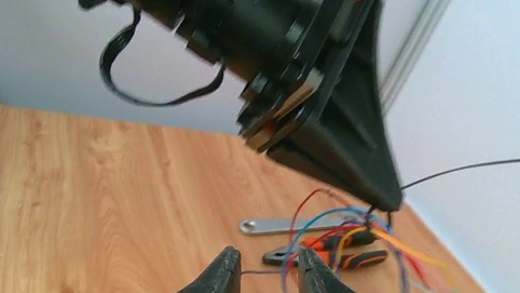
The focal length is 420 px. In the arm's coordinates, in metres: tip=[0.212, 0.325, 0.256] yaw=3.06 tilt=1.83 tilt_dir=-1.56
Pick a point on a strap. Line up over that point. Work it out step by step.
Strap: pixel (110, 52)
Going straight down, the gripper lands: below the picture
Error right in the picture ≈ -0.094 m
Error up in the picture ≈ 0.138 m
Picture right, in the arm's axes = (cos(yaw), sin(yaw)) = (cos(3.06), sin(3.06)) = (-0.997, 0.082)
Picture up, in the arm's axes = (-sin(yaw), cos(yaw)) = (-0.082, -0.997)
Move = error right * picture right + error up * picture up = -0.094 * (-0.997, 0.082) + 0.138 * (-0.082, -0.997) = (0.082, -0.145) m
New position = tip + move = (0.212, 0.325) + (0.082, -0.145) = (0.294, 0.180) m
Distance to move = sqrt(0.082^2 + (-0.145)^2) = 0.167 m
Lined up already (within 0.02 m)? 0.167 >= 0.02, so no
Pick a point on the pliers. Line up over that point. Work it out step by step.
Pliers: pixel (326, 248)
Going straight down, the gripper lands: below the picture
Error right in the picture ≈ 0.172 m
Error up in the picture ≈ 0.328 m
Picture right, in the arm's axes = (cos(yaw), sin(yaw)) = (cos(3.06), sin(3.06)) = (-0.997, 0.082)
Picture up, in the arm's axes = (-sin(yaw), cos(yaw)) = (-0.082, -0.997)
Move = error right * picture right + error up * picture up = 0.172 * (-0.997, 0.082) + 0.328 * (-0.082, -0.997) = (-0.198, -0.313) m
New position = tip + move = (0.212, 0.325) + (-0.198, -0.313) = (0.014, 0.012) m
Distance to move = sqrt((-0.198)^2 + (-0.313)^2) = 0.370 m
Lined up already (within 0.02 m)? 0.370 >= 0.02, so no
